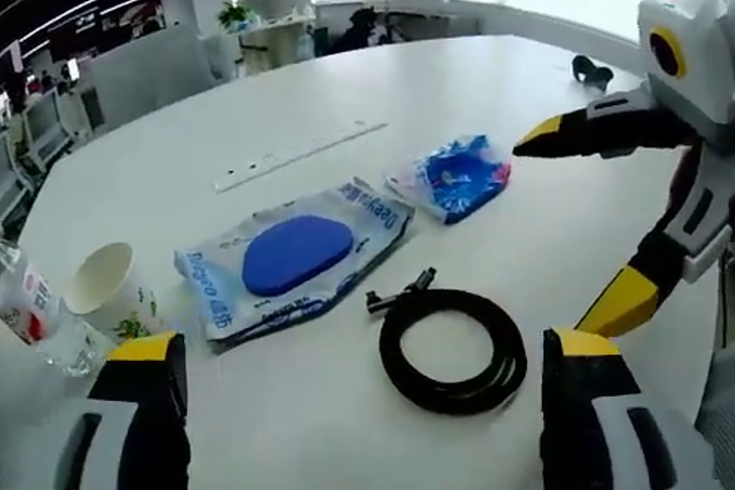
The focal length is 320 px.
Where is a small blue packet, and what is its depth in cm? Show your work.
Position in the image: (458, 174)
Edges: (435, 150), (472, 213)
Apparent span = √((472 − 435)² + (213 − 150)²) = 73 px
Real span ≈ 8.0 cm
Depth = focal length × real span ÷ apparent span = 320 × 8.0 ÷ 73 = 35.1 cm
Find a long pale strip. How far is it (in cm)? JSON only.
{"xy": [302, 155], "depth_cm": 45.0}
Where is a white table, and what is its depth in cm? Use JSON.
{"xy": [294, 91], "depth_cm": 70.5}
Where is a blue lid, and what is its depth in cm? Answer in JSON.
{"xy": [294, 257], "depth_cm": 27.8}
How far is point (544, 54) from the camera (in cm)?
110.2
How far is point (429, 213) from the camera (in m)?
0.329
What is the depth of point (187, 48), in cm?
96.2
